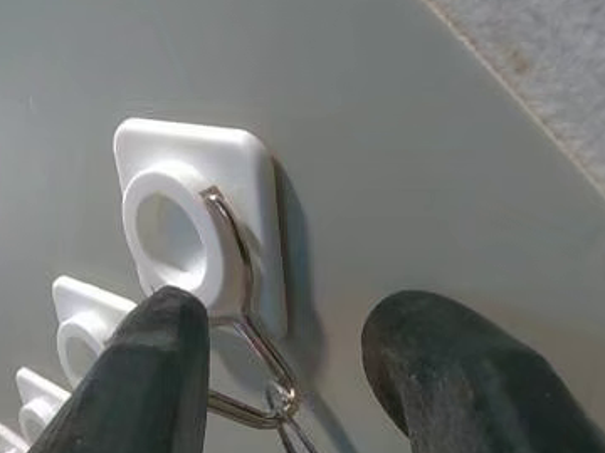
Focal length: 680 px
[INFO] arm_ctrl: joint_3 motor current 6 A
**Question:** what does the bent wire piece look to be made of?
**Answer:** It looks like shiny metal.

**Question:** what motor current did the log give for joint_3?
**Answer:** The log gives 6 A for joint_3.

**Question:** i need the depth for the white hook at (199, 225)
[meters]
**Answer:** Roughly 0.122 meters

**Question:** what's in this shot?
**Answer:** A row of white hooks with wire loops is mounted on a flat grey surface, with two dark gripper fingertips in front of the nearest one.

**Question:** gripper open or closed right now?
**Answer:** It's open.

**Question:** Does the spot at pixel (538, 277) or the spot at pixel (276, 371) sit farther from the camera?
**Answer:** The spot at pixel (276, 371)

